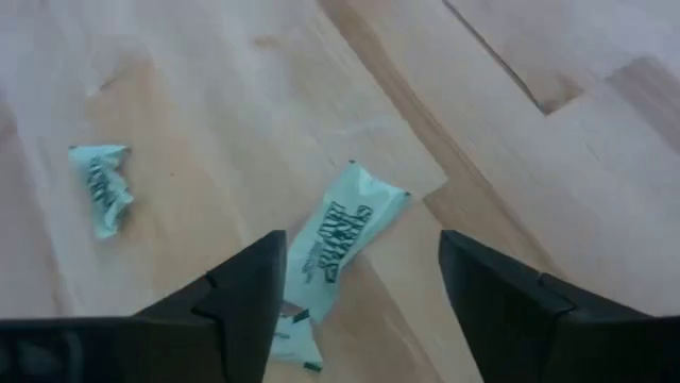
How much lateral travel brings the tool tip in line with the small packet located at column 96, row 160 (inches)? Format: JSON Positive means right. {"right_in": -5}
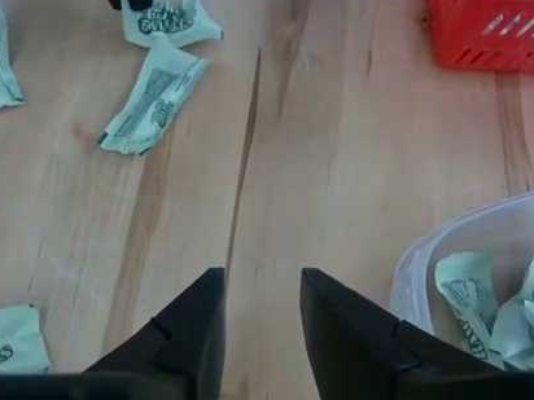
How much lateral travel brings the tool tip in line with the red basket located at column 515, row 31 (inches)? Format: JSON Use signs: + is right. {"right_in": 4}
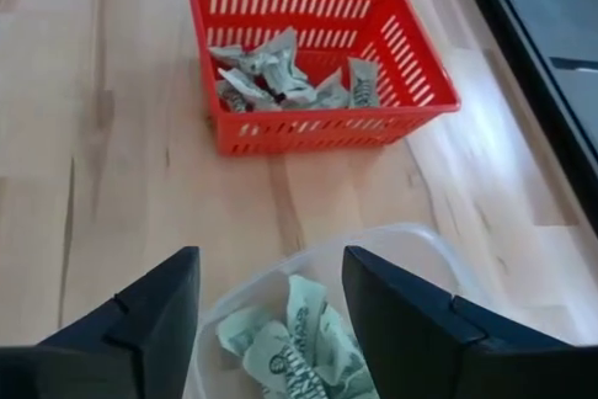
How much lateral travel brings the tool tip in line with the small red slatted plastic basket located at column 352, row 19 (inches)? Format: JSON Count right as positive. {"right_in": 3}
